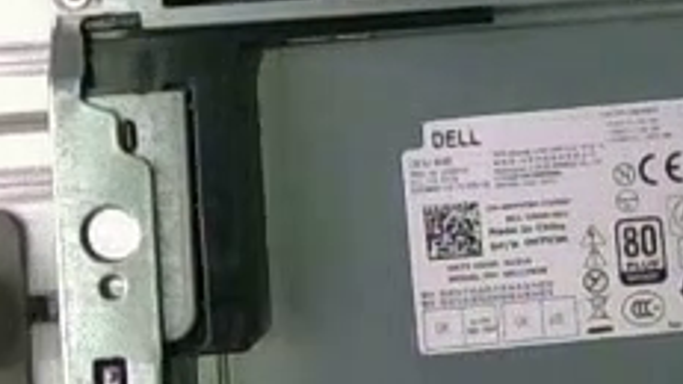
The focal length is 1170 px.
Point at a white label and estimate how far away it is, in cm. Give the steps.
Pixel: (643, 217)
Endpoints: (607, 107), (628, 334)
Size in the image = sqrt((628 - 607)**2 + (334 - 107)**2) = 228 px
Real size ~ 4.2 cm
Depth = focal length * real size / size in the image = 1170 * 4.2 / 228 = 21.6 cm
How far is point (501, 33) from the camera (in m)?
0.215
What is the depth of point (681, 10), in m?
0.214
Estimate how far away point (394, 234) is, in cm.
21.4
